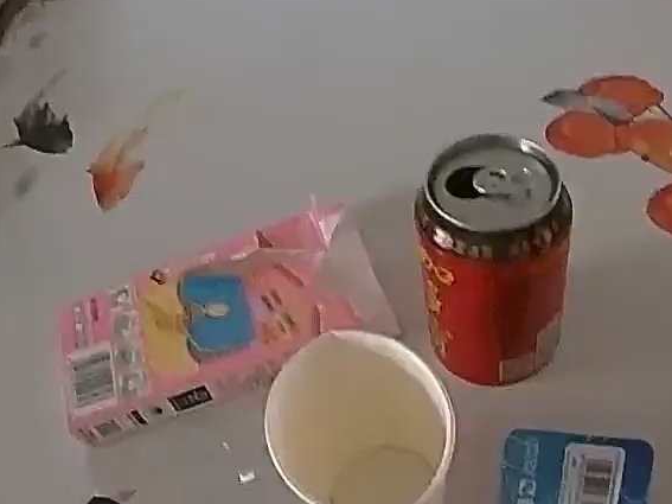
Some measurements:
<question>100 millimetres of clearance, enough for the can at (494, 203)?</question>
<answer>yes</answer>
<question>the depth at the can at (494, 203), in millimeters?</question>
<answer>approximately 278 millimetres</answer>
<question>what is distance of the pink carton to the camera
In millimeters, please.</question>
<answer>approximately 359 millimetres</answer>
